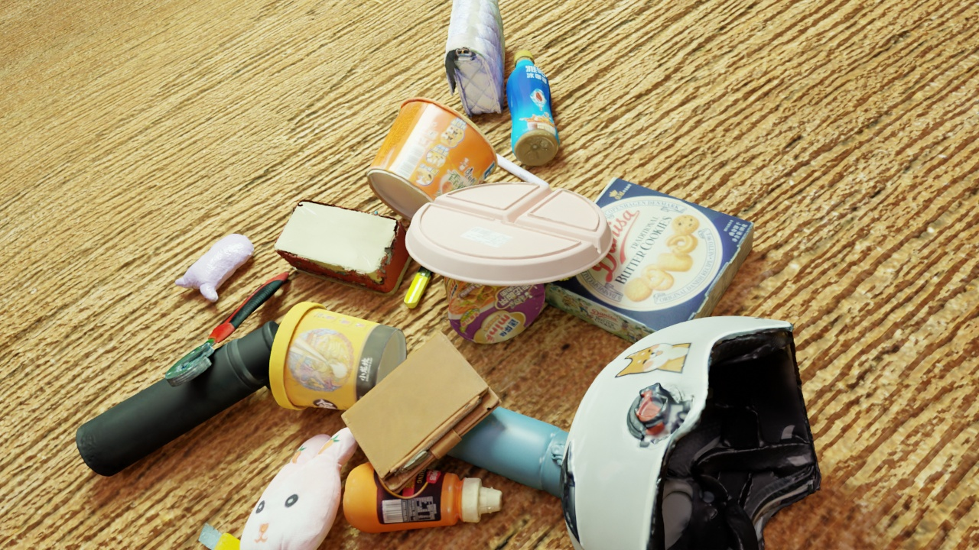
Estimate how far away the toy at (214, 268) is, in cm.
95.4
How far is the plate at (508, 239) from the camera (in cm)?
77.5
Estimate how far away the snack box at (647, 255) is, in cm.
79.7
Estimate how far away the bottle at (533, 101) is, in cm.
100.5
